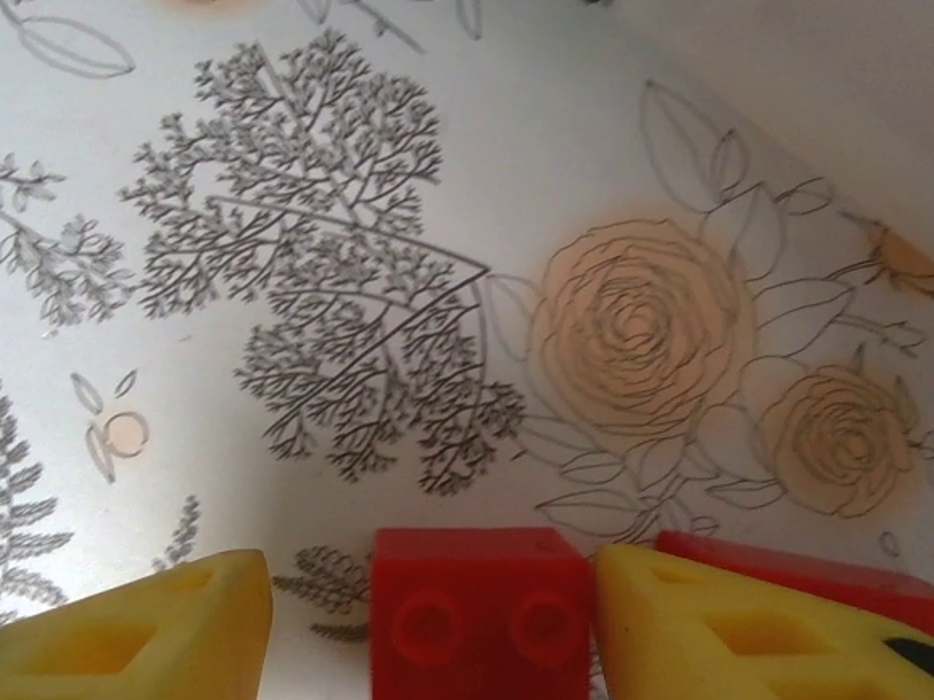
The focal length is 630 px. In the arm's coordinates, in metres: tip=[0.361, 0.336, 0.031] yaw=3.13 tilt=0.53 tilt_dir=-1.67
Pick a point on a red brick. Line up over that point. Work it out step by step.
Red brick: pixel (475, 628)
Going straight down, the gripper lands at: (431, 576)
Offset right in the image ~ 0.005 m
Offset up in the image ~ -0.005 m
Image right, in the arm's axes = (cos(yaw), sin(yaw)) = (cos(3.13), sin(3.13)) = (-1.000, 0.012)
Image up, in the arm's axes = (-sin(yaw), cos(yaw)) = (-0.012, -1.000)
Move = offset right * image right + offset up * image up = 0.005 * (-1.000, 0.012) + (-0.005) * (-0.012, -1.000) = (-0.005, 0.005) m
New position = tip + move = (0.361, 0.336) + (-0.005, 0.005) = (0.356, 0.341) m
Length of the move = sqrt((-0.005)**2 + 0.005**2) = 0.007 m
Lined up before the move (within 0.02 m)? 0.007 < 0.02, so yes
